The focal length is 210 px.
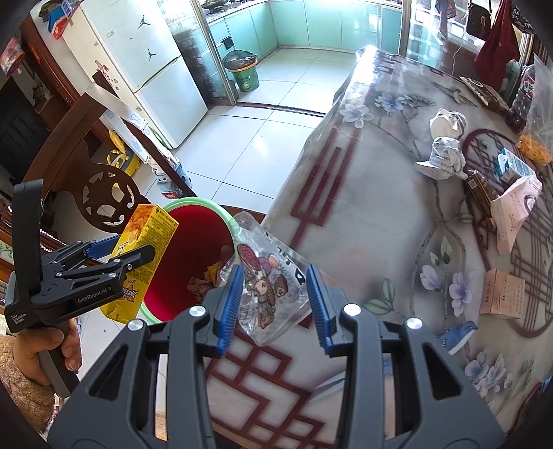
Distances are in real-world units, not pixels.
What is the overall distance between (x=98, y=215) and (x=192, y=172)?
99.1 cm

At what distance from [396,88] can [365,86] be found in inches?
2.91

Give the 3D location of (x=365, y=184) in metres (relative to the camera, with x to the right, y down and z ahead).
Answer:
(0.114, -0.041, 0.251)

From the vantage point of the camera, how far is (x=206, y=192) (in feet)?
4.084

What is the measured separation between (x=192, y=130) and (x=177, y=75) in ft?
1.627

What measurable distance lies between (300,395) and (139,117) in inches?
24.18

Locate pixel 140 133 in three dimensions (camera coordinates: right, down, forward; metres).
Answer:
(-0.335, -0.208, 0.422)

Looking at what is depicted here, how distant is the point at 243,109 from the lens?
5.115 ft

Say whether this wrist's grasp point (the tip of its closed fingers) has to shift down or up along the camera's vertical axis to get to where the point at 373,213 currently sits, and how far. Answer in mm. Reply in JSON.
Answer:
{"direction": "up", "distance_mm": 40}

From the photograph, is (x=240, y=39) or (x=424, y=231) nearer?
(x=424, y=231)

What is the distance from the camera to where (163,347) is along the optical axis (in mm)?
62

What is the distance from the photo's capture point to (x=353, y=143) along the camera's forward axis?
11.14 inches

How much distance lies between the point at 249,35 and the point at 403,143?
7.436 feet

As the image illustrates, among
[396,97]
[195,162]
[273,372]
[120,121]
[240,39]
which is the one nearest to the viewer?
[273,372]

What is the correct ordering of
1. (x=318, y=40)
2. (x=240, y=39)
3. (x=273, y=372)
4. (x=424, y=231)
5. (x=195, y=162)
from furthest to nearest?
(x=318, y=40), (x=240, y=39), (x=195, y=162), (x=424, y=231), (x=273, y=372)

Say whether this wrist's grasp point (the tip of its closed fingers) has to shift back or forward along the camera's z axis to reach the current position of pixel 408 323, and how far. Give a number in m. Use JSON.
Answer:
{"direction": "back", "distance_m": 0.067}

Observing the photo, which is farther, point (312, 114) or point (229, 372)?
point (312, 114)

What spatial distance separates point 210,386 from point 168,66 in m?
1.661

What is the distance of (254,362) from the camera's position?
0.602 ft

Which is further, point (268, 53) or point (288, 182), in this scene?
point (268, 53)

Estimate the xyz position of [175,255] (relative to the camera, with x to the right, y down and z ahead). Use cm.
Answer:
(-23.9, 9.3, 46.5)

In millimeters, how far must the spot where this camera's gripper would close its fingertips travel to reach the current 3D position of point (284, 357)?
120

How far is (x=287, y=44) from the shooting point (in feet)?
6.728

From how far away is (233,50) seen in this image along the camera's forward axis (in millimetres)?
1536

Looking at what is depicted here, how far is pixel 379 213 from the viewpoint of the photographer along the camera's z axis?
23.1cm

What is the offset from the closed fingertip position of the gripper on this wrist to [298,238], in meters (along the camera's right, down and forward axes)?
(0.025, -0.012, 0.107)

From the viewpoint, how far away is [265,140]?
134.6 cm
